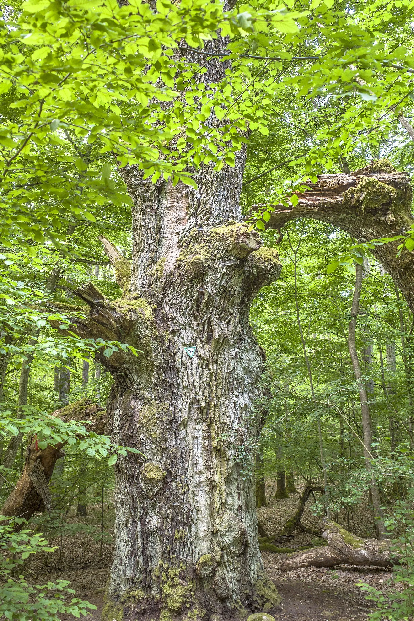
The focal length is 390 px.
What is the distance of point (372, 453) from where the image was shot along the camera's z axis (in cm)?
644

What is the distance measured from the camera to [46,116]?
171 cm

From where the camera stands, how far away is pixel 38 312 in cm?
308

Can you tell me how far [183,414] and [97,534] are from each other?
11.1 feet

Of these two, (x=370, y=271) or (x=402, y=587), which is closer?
(x=402, y=587)

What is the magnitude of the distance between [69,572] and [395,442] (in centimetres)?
609

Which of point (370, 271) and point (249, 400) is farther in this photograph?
point (370, 271)

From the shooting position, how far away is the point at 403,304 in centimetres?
689

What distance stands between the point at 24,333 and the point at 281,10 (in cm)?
521

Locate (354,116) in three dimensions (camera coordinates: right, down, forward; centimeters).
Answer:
(147, -194, 391)

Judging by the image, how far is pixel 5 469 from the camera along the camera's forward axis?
3060 mm

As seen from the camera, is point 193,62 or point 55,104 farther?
point 193,62

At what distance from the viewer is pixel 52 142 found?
179 centimetres

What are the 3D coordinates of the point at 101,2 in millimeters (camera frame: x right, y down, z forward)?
(-396, -1158, 1441)

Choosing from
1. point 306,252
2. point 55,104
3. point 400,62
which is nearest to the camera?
point 55,104

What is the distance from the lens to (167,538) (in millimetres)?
3590

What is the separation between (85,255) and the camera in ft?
24.6

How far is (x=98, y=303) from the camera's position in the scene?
137 inches

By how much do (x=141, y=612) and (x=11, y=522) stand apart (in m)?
2.19

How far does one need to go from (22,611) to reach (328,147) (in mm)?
4309

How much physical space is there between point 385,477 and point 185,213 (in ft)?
11.5

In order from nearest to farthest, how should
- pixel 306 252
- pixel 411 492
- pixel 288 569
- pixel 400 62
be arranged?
pixel 411 492
pixel 400 62
pixel 288 569
pixel 306 252

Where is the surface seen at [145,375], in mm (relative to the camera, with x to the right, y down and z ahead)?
(-629, 658, 3992)
